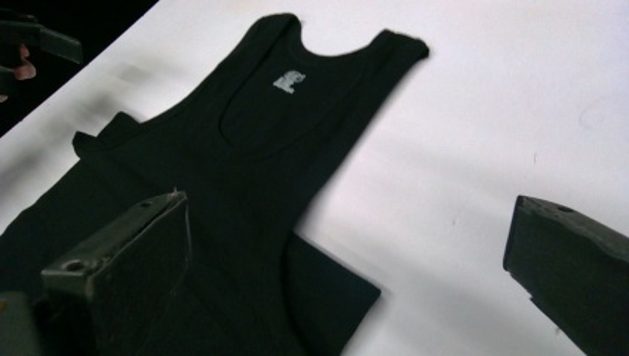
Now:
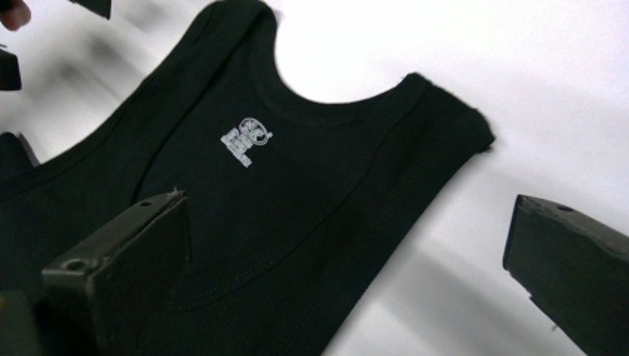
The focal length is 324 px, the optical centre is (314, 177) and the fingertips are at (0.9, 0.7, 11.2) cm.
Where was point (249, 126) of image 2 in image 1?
[290, 74]
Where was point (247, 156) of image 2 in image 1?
[291, 88]
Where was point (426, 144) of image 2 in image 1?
[392, 60]
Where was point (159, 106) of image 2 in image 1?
[230, 75]
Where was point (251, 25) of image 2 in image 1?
[285, 28]
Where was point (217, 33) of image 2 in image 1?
[263, 35]
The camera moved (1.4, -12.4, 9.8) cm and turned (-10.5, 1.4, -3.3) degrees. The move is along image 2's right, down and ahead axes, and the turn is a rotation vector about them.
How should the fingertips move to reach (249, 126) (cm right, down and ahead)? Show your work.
Same point in image 1: (290, 74)
Lens distortion: small
With the camera's turn undone = (290, 74) rotated by (10.5, -1.4, 3.3) degrees = (288, 2)
Parallax in y = 2 - 126 = -124 px
Pixels from centre = 2 - 177 = -175 px
Depth = (focal length * move down - pixels from centre * move ahead) / parallax = (324 * (-12.4) - (-175) * 9.8) / (-124) = (-4017.6 - (-1715)) / (-124) = -2302.6 / (-124) = 18.6 cm
Right of the camera = (x - centre x) * depth / focal length = (249 - 314) * 18.6 / 324 = -3.7 cm
Down from the camera = (y - centre y) * depth / focal length = (126 - 177) * 18.6 / 324 = -2.9 cm
From the fingertips = (right, down, depth) - fingertips = (-3.7, -2.9, 18.6) - (0.9, 0.7, 11.2) = (-4.6, -3.6, 7.4) cm
Between the fingers? no
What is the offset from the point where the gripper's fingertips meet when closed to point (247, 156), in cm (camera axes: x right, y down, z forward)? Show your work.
Same point in image 1: (291, 88)
Lens distortion: small
With the camera's turn undone = (291, 88) rotated by (10.5, -1.4, 3.3) degrees = (288, 18)
Parallax in y = 18 - 156 = -138 px
Pixels from centre = 18 - 177 = -159 px
Depth = (focal length * move down - pixels from centre * move ahead) / parallax = (324 * (-12.4) - (-159) * 9.8) / (-138) = (-4017.6 - (-1558.2)) / (-138) = -2459.4 / (-138) = 17.8 cm
Right of the camera = (x - centre x) * depth / focal length = (247 - 314) * 17.8 / 324 = -3.7 cm
Down from the camera = (y - centre y) * depth / focal length = (156 - 177) * 17.8 / 324 = -1.2 cm
From the fingertips = (right, down, depth) - fingertips = (-3.7, -1.2, 17.8) - (0.9, 0.7, 11.2) = (-4.6, -1.9, 6.6) cm
Between the fingers? no
